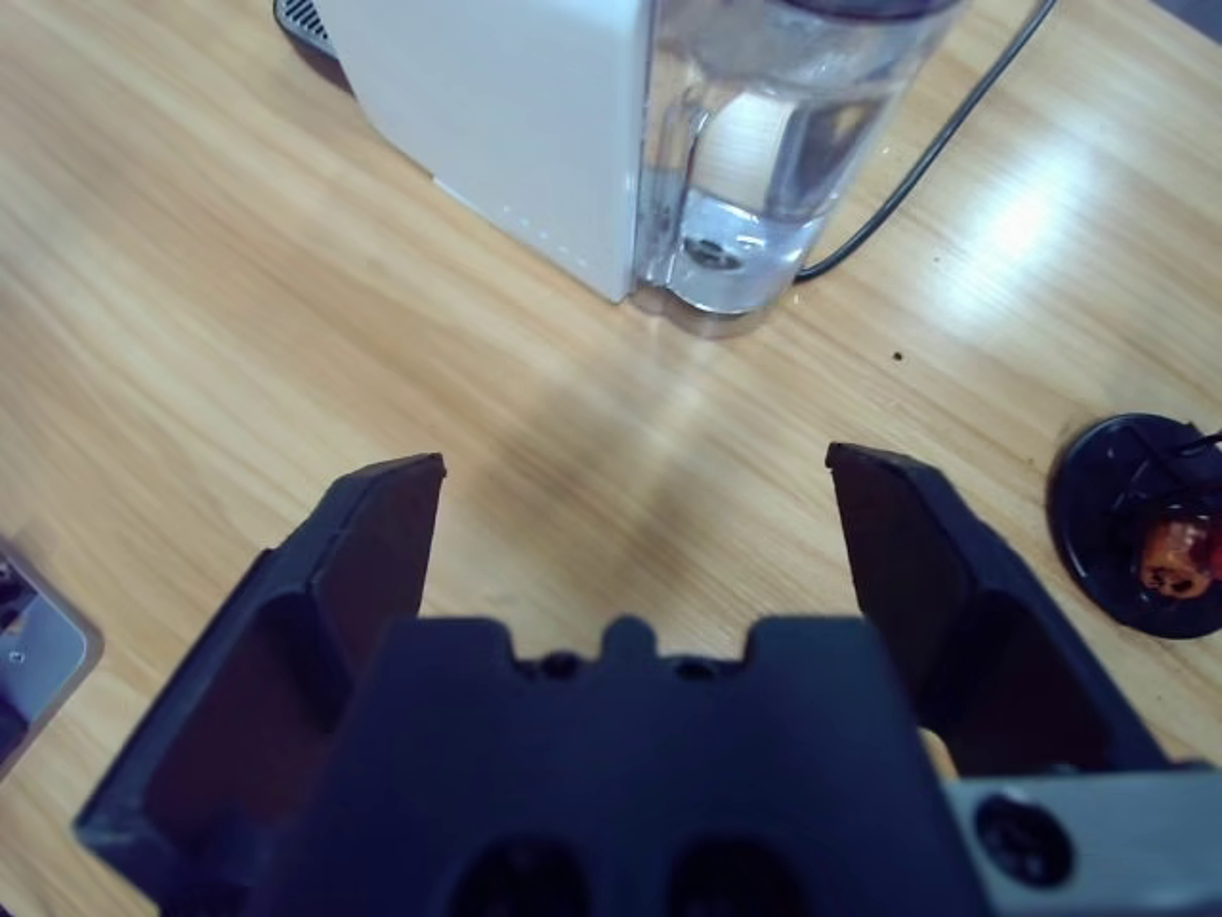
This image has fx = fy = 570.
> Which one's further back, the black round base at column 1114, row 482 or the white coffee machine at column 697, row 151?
The black round base
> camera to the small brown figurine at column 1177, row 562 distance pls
23.5 centimeters
